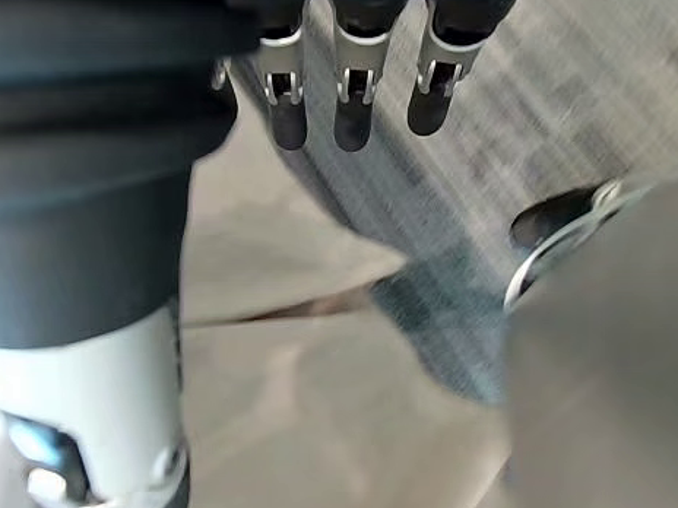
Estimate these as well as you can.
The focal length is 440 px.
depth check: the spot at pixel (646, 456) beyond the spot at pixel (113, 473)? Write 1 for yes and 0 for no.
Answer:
1
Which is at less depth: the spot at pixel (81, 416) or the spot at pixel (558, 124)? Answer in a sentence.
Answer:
That would be the spot at pixel (81, 416).
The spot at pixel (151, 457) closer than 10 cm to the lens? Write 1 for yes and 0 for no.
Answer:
1
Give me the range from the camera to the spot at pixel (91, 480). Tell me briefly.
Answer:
7.1 cm from the camera.
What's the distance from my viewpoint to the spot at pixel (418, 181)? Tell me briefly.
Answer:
Maybe 59.3 cm.
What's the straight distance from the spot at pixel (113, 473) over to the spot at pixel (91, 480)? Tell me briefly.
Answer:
Somewhere around 0.4 cm.
